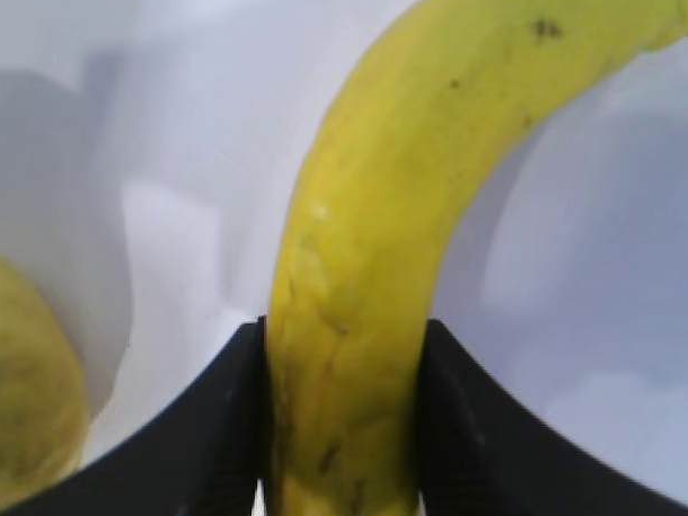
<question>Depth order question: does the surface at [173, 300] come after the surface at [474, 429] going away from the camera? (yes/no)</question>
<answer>Yes.</answer>
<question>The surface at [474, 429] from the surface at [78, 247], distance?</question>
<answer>Approximately 105 mm.</answer>
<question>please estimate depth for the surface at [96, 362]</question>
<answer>Approximately 140 mm.</answer>
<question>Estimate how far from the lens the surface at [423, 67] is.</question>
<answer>Approximately 91 mm.</answer>
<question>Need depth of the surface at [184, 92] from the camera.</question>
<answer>Approximately 131 mm.</answer>
